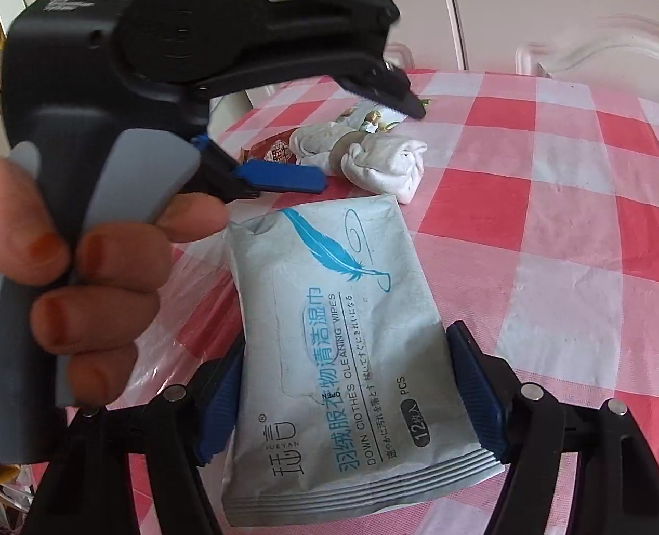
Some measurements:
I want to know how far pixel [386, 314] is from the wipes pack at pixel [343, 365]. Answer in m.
They're about 0.027 m apart.
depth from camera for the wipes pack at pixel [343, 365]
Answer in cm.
Looks like 11.0 cm.
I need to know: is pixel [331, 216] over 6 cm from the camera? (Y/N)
Y.
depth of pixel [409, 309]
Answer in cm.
I'd say 12.2 cm.
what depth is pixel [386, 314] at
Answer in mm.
Looks like 121 mm.
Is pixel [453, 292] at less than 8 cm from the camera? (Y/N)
N.
